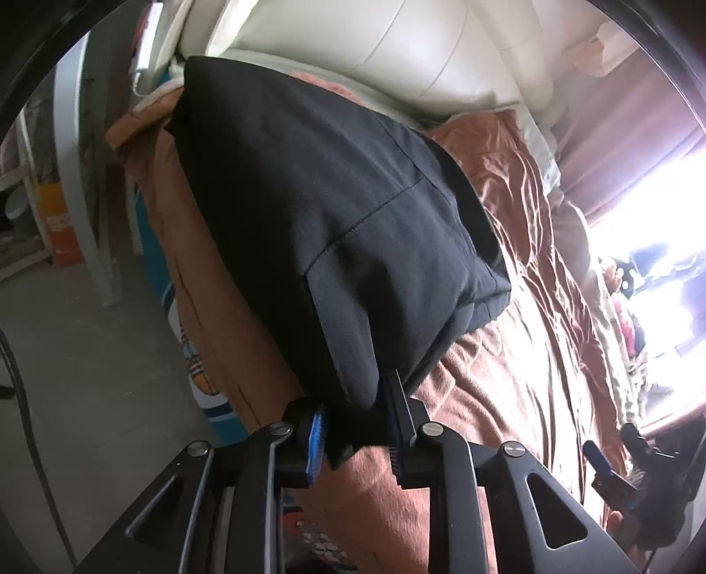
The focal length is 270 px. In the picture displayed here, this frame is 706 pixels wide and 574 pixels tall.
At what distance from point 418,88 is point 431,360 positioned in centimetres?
66.9

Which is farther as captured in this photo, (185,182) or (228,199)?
(185,182)

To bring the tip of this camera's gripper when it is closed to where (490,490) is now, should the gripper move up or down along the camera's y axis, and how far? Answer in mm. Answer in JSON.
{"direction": "down", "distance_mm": 18}

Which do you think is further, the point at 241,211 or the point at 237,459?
the point at 241,211

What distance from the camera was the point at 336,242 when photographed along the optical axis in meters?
0.107

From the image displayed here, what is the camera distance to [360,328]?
0.104m

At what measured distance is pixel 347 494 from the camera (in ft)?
0.382

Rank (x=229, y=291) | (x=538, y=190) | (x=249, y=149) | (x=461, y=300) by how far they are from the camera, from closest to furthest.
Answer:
(x=249, y=149) → (x=229, y=291) → (x=461, y=300) → (x=538, y=190)

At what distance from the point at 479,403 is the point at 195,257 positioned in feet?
0.782

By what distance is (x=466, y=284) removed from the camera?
0.169 meters

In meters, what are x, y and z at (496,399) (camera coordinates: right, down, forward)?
(0.137, 0.091, 0.224)

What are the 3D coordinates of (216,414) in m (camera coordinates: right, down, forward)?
(-0.156, 0.125, 0.259)

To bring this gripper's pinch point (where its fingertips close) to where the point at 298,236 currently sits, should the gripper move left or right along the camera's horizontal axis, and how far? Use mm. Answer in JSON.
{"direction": "left", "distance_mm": 21}

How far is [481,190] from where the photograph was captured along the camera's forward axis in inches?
20.79

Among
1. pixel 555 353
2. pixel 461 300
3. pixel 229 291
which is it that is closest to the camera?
pixel 229 291

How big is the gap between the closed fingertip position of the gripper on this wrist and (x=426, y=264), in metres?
0.068

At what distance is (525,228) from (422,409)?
2.186 ft

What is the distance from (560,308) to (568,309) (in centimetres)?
9.4

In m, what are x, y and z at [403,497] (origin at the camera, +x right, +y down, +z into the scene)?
(0.028, 0.109, 0.123)

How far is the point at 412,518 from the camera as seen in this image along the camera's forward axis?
0.117 m

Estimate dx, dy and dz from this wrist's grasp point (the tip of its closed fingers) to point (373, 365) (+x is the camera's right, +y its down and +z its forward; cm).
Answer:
(0.8, -1.1, -2.6)

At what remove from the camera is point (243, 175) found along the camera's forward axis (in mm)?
100

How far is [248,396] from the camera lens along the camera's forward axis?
0.408 ft

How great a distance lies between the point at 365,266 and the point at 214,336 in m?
0.089

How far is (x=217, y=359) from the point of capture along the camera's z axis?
0.134 meters

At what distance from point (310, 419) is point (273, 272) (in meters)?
0.055
